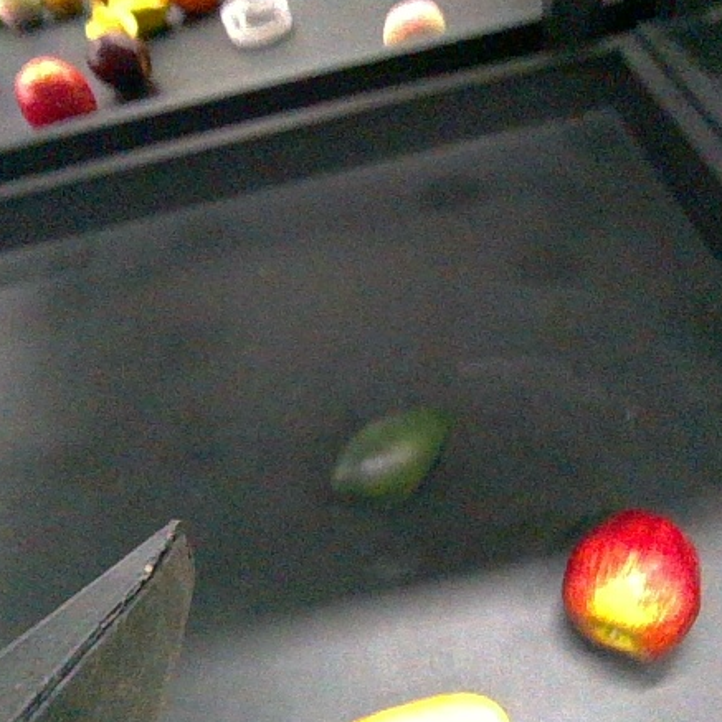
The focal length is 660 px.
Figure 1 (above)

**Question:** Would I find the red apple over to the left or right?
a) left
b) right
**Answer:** b

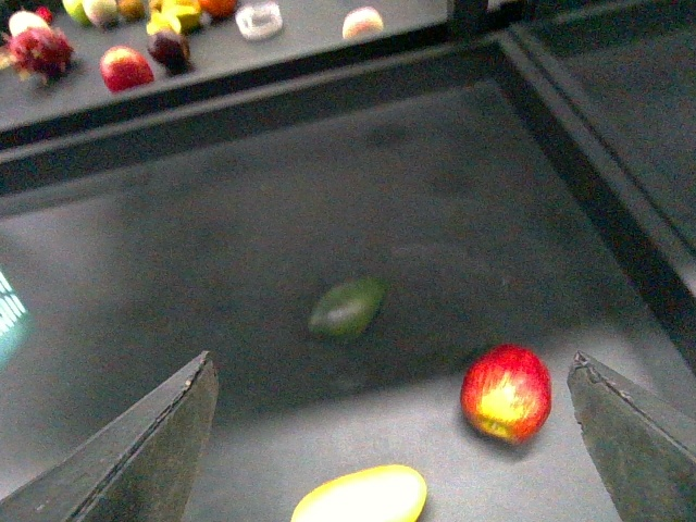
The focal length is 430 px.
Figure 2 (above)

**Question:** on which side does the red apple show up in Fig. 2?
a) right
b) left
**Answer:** a

